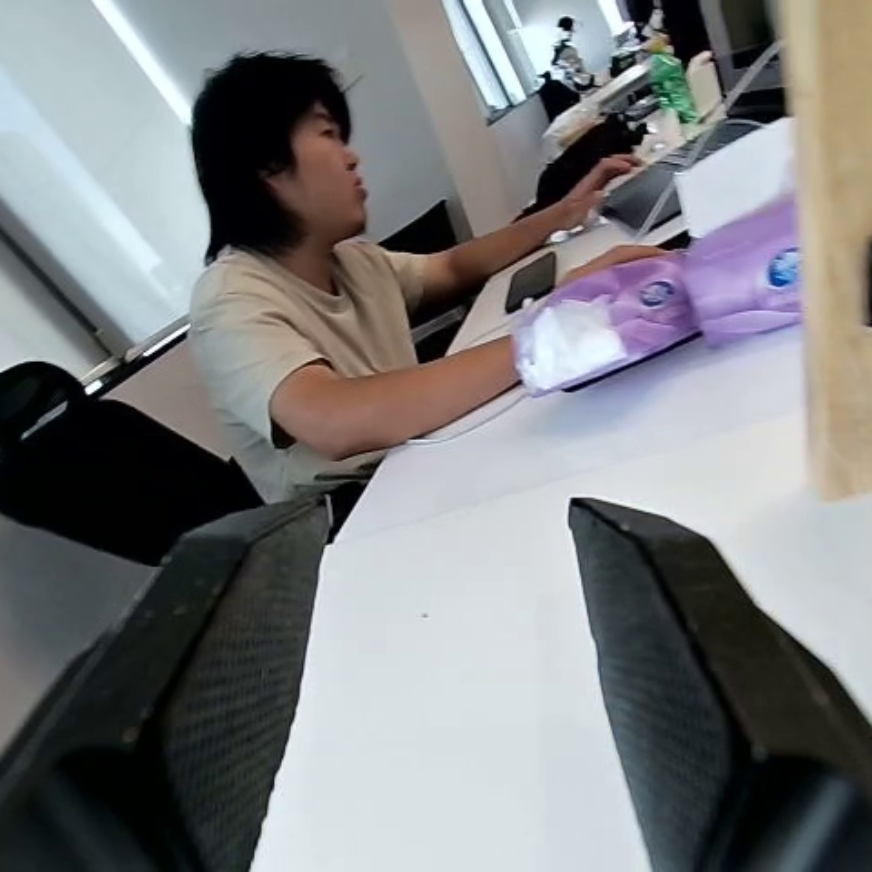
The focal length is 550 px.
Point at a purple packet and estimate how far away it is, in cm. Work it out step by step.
Location: (743, 267)
Endpoints: (734, 222), (764, 332)
Span in pixels = √((764 - 734)² + (332 - 222)²) = 114 px
True span ≈ 7.7 cm
Distance = focal length × true span / span in pixels = 550 × 7.7 / 114 = 37.1 cm
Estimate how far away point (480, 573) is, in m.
0.339
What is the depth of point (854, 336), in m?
0.190
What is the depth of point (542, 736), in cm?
23.1
